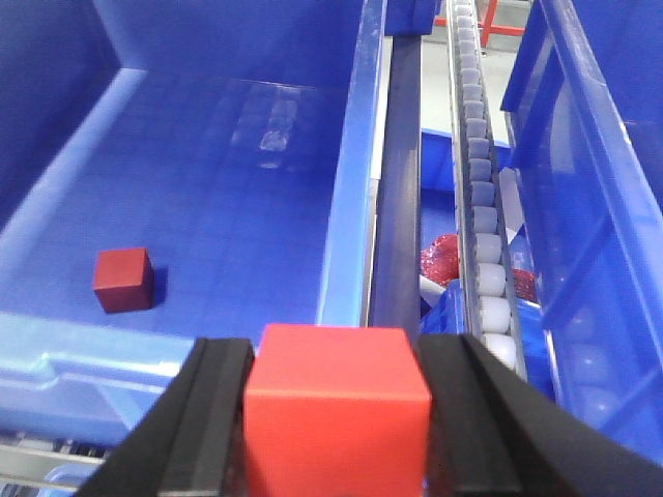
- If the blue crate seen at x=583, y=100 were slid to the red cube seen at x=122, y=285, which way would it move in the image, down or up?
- Down
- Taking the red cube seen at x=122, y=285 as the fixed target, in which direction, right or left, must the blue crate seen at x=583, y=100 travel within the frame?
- Left
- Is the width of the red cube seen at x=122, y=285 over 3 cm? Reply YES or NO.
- YES
